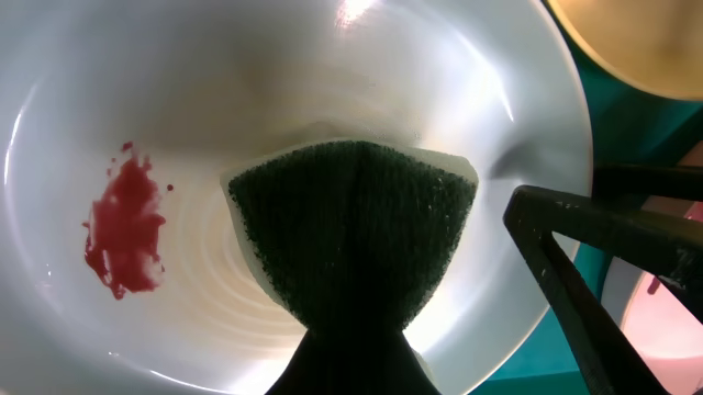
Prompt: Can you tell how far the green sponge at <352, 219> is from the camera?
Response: 6.6 cm

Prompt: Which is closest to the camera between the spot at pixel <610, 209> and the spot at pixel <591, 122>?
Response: The spot at pixel <610, 209>

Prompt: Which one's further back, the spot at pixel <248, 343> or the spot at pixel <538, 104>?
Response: The spot at pixel <248, 343>

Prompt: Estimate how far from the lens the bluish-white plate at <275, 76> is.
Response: 9.9 cm

